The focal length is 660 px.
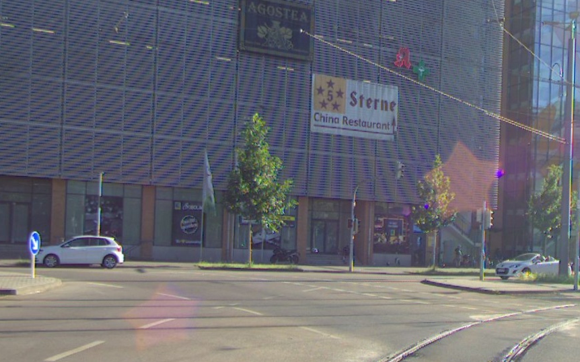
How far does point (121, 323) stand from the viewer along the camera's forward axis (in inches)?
375

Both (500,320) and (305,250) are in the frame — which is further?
(305,250)

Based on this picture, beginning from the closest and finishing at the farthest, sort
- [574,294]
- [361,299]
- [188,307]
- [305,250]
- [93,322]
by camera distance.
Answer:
[93,322]
[188,307]
[361,299]
[574,294]
[305,250]

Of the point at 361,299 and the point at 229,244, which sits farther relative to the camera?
the point at 229,244

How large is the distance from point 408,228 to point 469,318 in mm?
38010

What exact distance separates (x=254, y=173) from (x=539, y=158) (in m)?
34.0

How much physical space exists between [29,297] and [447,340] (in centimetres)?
773

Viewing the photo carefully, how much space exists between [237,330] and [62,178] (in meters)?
35.5

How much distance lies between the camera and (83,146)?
1665 inches

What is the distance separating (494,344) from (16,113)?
37.7 metres

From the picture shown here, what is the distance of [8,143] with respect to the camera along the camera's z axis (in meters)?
40.9

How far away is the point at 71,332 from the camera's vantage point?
340 inches

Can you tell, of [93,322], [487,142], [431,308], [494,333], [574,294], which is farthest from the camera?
[487,142]

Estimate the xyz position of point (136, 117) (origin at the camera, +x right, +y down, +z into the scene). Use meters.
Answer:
(-9.68, -3.82, 43.73)

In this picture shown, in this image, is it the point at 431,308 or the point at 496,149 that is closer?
the point at 431,308

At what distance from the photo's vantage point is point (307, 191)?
47.7 metres

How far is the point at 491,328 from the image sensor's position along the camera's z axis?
1118 cm

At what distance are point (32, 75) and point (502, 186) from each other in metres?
40.2

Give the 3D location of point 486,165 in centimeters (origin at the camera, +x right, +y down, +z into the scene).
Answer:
(1602, -121, 5276)

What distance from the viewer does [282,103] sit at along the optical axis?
46.9 meters

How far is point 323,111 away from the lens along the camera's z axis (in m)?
47.9

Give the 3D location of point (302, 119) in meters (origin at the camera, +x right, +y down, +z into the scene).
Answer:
(0.98, -4.16, 47.31)

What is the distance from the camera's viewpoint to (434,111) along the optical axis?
5169cm
